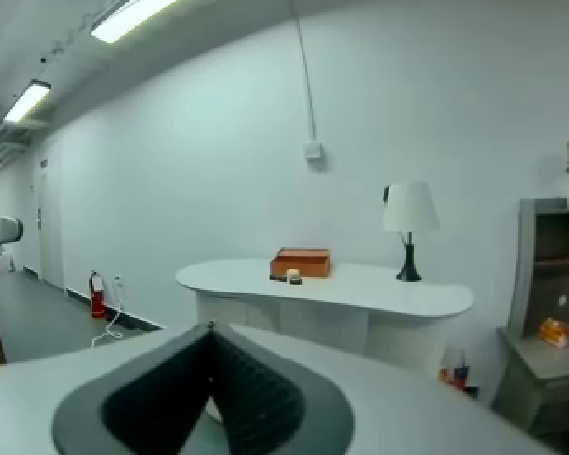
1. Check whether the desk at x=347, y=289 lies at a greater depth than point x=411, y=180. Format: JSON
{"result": false}
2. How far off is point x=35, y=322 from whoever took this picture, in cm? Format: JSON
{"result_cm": 157}
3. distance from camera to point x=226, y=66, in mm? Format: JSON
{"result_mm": 1425}
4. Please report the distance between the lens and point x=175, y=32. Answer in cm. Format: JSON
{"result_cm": 152}
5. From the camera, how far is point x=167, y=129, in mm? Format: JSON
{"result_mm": 1614}
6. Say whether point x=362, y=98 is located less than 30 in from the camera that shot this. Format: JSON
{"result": false}
